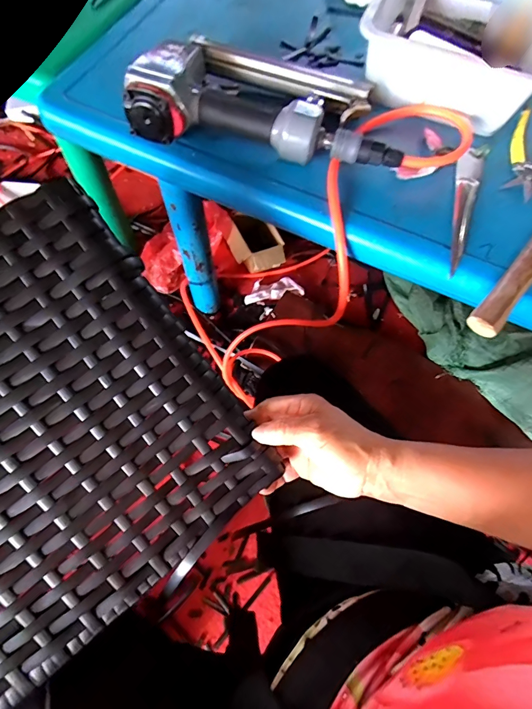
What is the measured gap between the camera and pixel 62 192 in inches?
11.21

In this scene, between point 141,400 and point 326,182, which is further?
point 326,182

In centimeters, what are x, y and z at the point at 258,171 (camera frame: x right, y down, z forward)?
(-0.8, -19.6, 41.5)

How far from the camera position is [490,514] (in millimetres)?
287

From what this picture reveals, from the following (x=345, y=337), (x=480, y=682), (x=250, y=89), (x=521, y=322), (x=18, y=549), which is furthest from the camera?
(x=345, y=337)

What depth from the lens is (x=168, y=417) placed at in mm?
300

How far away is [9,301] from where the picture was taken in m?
0.273

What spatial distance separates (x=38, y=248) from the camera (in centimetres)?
27.9

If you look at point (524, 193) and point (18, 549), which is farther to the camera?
point (524, 193)

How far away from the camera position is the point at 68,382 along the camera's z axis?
28.2 centimetres

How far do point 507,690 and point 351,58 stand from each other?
2.065 feet

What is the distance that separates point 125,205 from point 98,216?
0.798 metres

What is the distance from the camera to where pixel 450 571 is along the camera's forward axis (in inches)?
11.42

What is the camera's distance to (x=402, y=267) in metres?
0.395

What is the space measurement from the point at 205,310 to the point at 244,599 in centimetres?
57.7

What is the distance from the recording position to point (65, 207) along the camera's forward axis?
284mm

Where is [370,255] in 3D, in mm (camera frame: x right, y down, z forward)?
(108, -103, 401)

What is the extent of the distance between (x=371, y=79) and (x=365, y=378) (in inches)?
21.77

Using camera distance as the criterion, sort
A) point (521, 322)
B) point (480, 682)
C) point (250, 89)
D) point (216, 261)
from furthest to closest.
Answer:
point (216, 261) → point (250, 89) → point (521, 322) → point (480, 682)

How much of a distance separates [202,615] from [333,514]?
1.559ft

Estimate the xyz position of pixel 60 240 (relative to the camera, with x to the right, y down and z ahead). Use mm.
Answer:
(-150, -83, 282)

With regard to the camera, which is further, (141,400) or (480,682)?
(141,400)

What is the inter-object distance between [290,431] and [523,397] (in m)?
0.705
